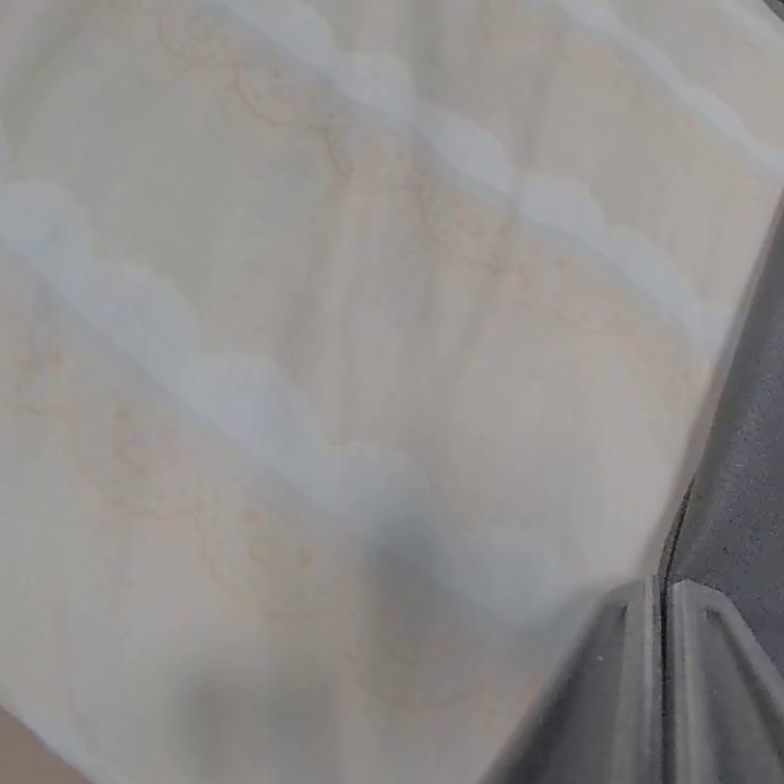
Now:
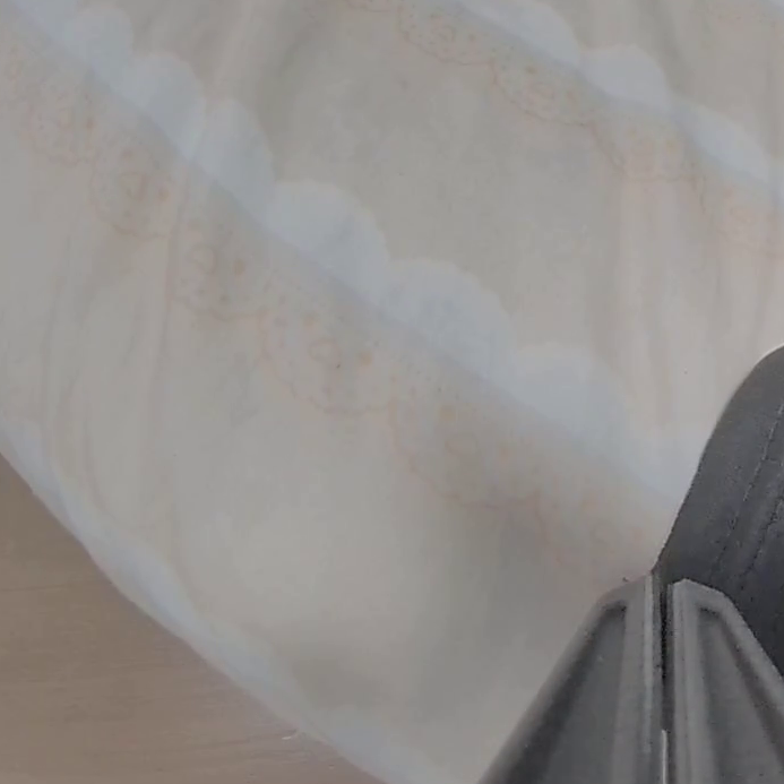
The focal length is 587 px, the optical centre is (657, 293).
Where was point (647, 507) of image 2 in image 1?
[318, 530]
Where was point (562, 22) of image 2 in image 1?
[322, 24]
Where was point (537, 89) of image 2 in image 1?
[276, 92]
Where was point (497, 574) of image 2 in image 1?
[158, 585]
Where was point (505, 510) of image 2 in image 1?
[168, 521]
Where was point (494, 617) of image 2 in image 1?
[156, 629]
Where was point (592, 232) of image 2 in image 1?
[297, 239]
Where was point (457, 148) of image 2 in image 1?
[179, 150]
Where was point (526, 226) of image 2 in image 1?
[230, 231]
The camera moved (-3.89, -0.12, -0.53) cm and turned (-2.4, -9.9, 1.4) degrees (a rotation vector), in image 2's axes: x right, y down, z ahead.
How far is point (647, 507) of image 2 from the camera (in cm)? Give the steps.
Match in image 1: (318, 530)
Lens distortion: too large to triangulate
Estimated depth ≈ 10.2 cm
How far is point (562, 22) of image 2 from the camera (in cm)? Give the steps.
Match in image 1: (322, 24)
Lens distortion: too large to triangulate
Estimated depth ≈ 14.4 cm
